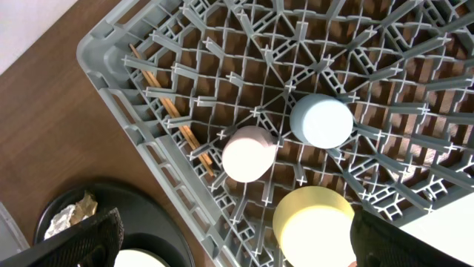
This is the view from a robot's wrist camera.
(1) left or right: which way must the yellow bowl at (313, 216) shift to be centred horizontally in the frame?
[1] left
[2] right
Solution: 1
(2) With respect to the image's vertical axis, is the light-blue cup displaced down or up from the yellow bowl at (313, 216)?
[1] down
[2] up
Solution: 2
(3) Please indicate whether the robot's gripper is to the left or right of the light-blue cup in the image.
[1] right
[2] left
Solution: 2
